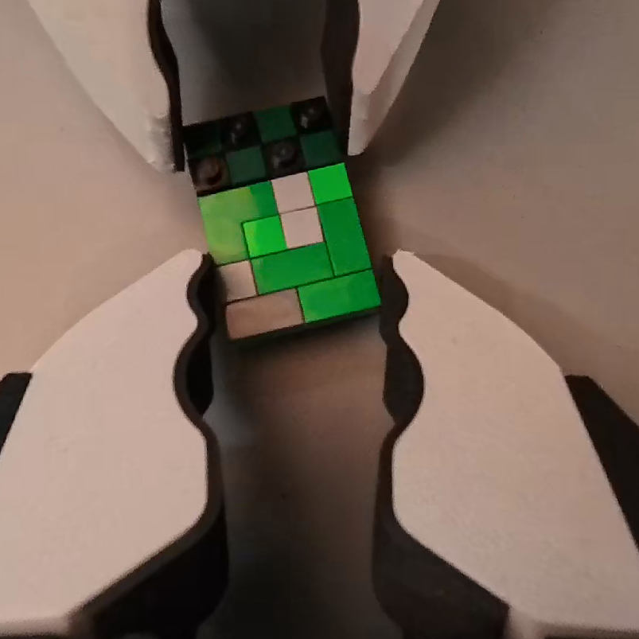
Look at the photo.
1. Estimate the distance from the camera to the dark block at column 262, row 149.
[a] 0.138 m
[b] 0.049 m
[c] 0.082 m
[a] 0.138 m
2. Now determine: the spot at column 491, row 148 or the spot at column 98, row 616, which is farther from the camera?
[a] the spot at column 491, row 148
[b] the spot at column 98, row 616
[a] the spot at column 491, row 148
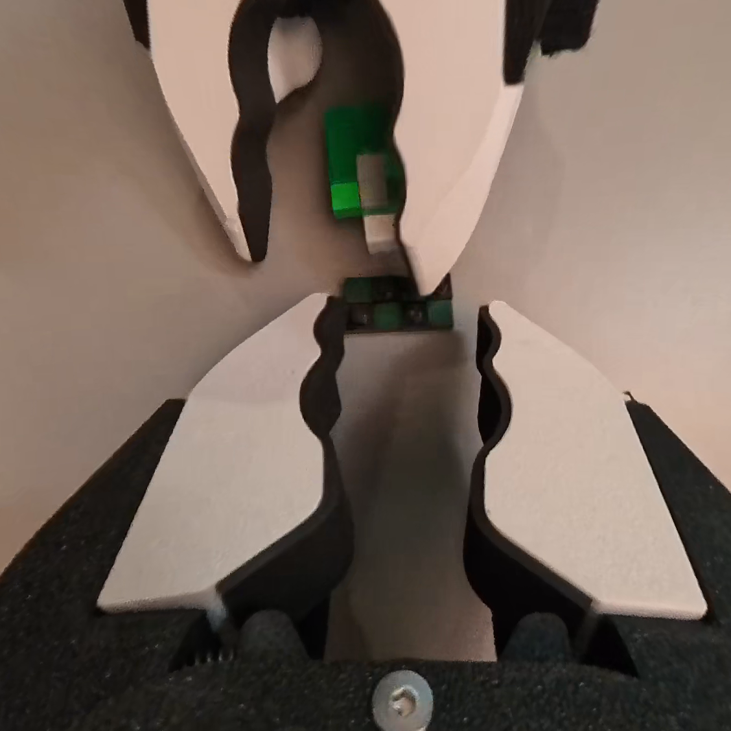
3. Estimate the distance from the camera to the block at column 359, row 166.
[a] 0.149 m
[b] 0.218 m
[a] 0.149 m
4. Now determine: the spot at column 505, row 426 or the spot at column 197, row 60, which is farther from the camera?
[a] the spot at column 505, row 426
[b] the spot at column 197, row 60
[b] the spot at column 197, row 60
